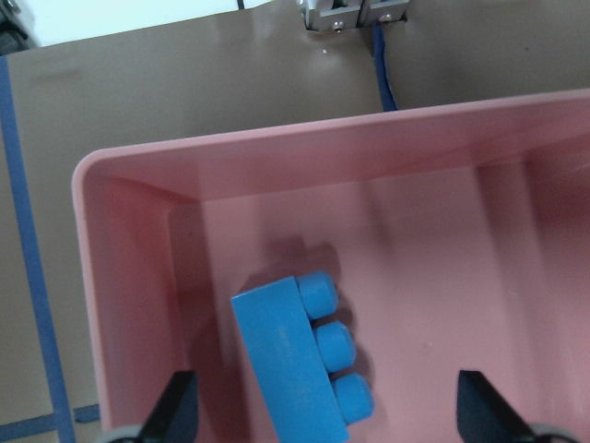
- For this image, determine the depth of the surface at <158, 130>.
(1) 0.592m
(2) 0.283m
(3) 1.239m
- 2
- How far away does the surface at <312, 342> sit from the point where this was shot?
(1) 0.378m
(2) 0.153m
(3) 0.241m
- 3
- How far is the surface at <545, 184> from where the picture was taken?
(1) 0.132m
(2) 0.090m
(3) 0.194m
(4) 0.285m
- 4
- Give me the depth of the surface at <380, 335>.
(1) 0.274m
(2) 0.592m
- 1
- How far back from the lens is the surface at <296, 88>?
(1) 0.288m
(2) 0.544m
- 1
- Find the depth of the surface at <239, 377>.
(1) 0.270m
(2) 0.124m
- 1
